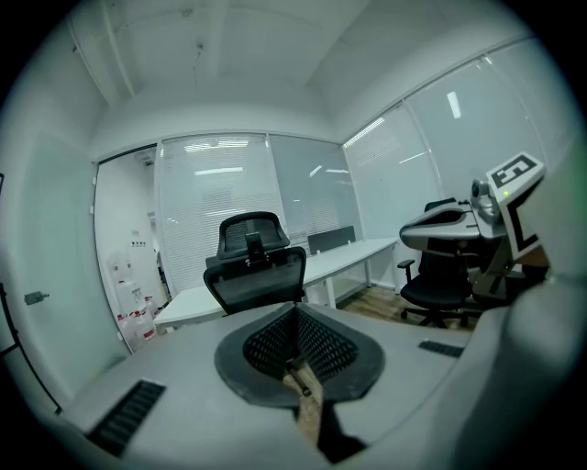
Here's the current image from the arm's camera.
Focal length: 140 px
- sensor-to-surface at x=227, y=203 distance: 136 centimetres.
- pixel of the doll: Not in view.
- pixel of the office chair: x=258, y=268
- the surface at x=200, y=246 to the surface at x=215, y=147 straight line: 113 centimetres.
